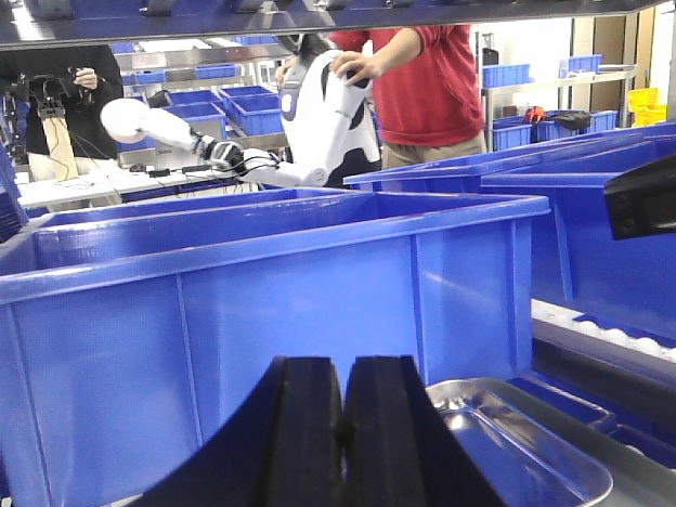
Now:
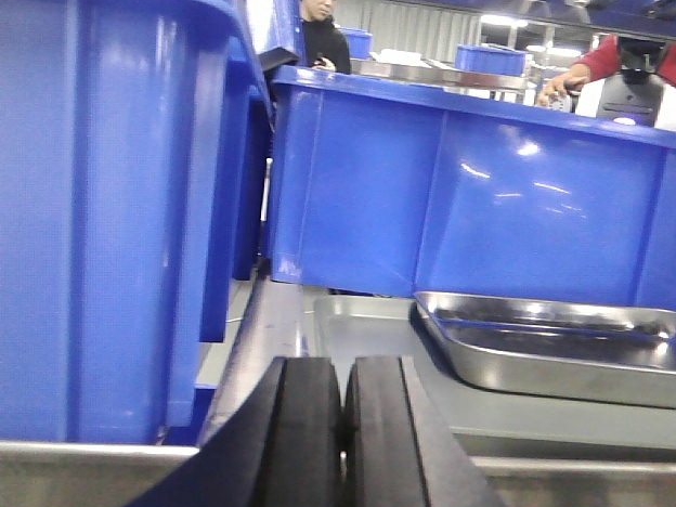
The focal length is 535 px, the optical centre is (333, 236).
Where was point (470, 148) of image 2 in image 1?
[220, 295]
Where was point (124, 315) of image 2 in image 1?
out of view
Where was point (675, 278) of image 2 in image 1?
[451, 344]
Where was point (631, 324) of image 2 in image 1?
hidden
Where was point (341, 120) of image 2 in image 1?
[51, 317]
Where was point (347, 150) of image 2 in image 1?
[70, 346]
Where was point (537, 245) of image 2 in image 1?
hidden
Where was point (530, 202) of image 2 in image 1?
[299, 325]
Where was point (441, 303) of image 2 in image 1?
hidden
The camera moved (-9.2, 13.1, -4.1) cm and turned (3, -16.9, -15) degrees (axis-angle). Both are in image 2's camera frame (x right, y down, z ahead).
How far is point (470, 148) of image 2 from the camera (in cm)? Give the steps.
Match in image 1: (220, 295)
Lens distortion: small
Without the rotation = (220, 295) rotated by (-3, 16.9, 15) degrees = (363, 311)
Parallax in y = 311 - 148 = 163 px
Pixels from centre = 311 - 236 = 75 px
Depth = (focal length · move down - pixels from centre · move ahead) / parallax = (535 · 13.1 - 75 · (-4.1)) / 163 = (7008.5 - (-307.5)) / 163 = 7316 / 163 = 44.9 cm
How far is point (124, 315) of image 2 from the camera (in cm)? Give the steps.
Match in image 1: out of view, so can't triangulate
Depth by eye ≈ 19.0 cm
